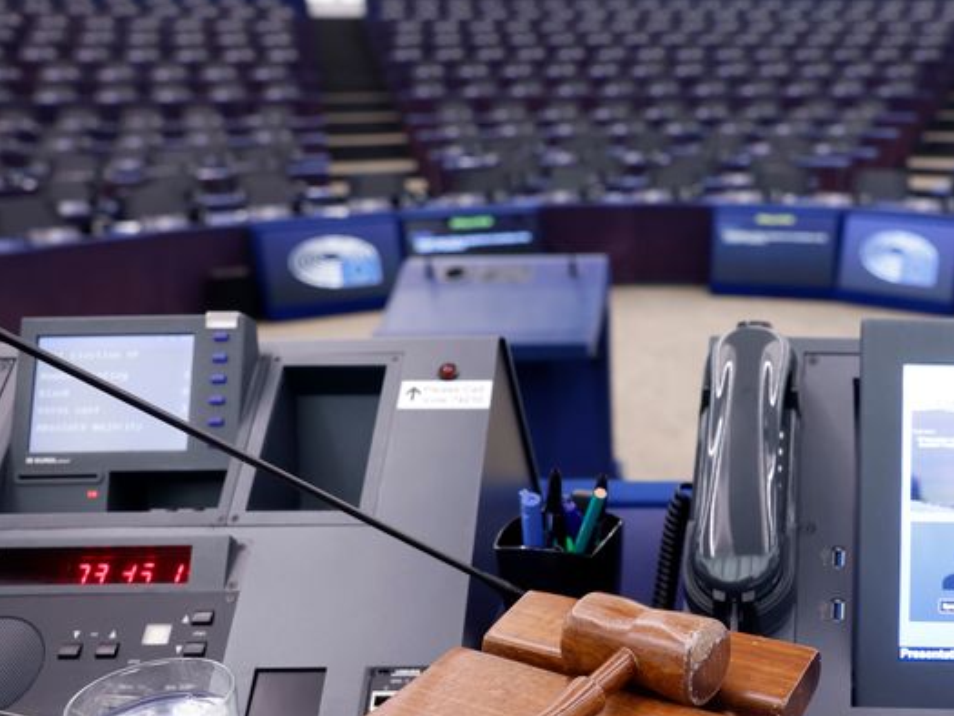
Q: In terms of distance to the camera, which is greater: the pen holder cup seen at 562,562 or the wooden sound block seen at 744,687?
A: pen holder cup
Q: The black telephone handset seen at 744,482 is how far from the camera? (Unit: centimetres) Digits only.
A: 96.9
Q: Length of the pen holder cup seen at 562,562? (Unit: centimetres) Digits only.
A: 8.8
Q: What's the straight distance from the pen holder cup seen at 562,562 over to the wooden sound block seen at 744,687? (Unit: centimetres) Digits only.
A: 22.9
